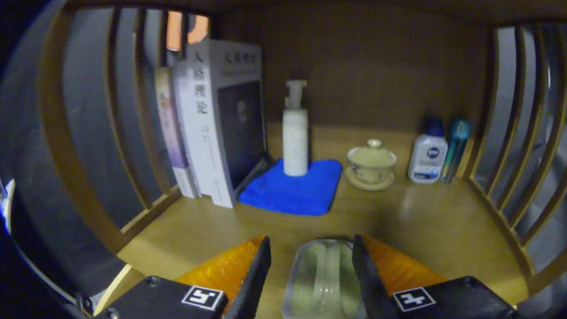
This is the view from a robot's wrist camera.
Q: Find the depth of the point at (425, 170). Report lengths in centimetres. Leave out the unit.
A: 33
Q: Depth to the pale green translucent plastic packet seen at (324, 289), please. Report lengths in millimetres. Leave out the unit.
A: 134
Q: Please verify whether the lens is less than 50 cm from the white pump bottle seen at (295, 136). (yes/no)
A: yes
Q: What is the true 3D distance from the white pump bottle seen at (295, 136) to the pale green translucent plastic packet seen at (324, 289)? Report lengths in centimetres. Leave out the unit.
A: 28
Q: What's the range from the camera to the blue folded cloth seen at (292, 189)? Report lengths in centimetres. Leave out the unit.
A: 34
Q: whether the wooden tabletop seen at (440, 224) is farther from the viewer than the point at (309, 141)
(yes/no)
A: no
